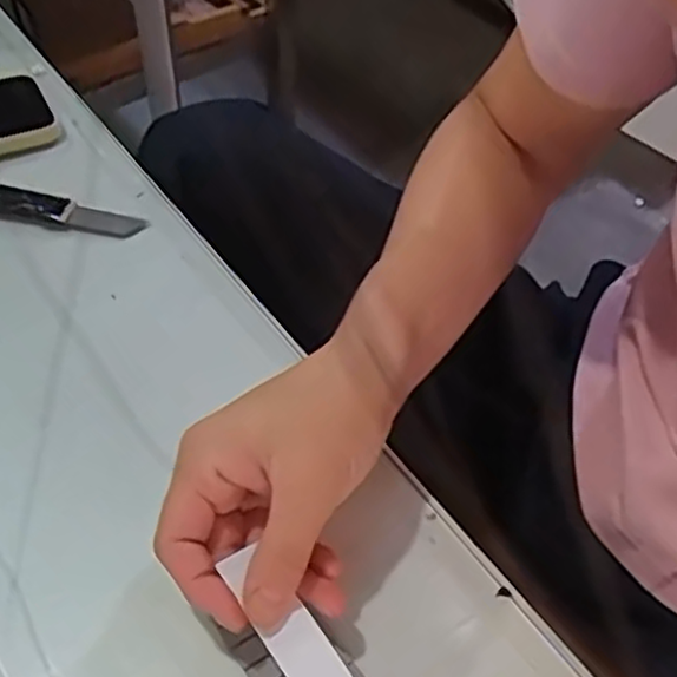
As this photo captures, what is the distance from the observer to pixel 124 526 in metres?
0.44

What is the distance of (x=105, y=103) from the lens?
1.36 m

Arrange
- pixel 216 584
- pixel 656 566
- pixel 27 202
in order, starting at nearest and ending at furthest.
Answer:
pixel 216 584
pixel 656 566
pixel 27 202

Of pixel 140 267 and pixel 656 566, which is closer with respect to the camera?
pixel 656 566

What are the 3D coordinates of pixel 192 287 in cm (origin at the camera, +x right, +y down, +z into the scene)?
(-8.9, -2.9, 48.0)

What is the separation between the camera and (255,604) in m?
0.28

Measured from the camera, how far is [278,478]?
0.955ft

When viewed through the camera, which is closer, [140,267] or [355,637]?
[355,637]

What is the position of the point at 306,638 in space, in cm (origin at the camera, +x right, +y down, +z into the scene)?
(-1.3, 11.5, 28.5)

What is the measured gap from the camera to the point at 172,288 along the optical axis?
0.47 m

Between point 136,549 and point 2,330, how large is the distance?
0.14 m

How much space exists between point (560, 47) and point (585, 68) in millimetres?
15

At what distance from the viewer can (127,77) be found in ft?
4.53

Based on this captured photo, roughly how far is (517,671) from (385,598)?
60 mm

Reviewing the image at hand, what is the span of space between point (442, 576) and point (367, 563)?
0.109 feet

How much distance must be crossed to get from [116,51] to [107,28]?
3.4 centimetres

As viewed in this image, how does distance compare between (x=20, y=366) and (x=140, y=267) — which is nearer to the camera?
(x=20, y=366)

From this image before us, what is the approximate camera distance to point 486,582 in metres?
0.33

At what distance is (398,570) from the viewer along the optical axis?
1.092 ft

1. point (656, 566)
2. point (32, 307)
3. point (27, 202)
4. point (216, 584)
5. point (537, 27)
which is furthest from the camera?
point (27, 202)

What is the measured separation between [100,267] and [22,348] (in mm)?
70

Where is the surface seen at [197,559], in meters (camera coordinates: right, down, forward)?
(-0.055, 0.086, 0.290)

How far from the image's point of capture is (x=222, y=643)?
0.30 meters
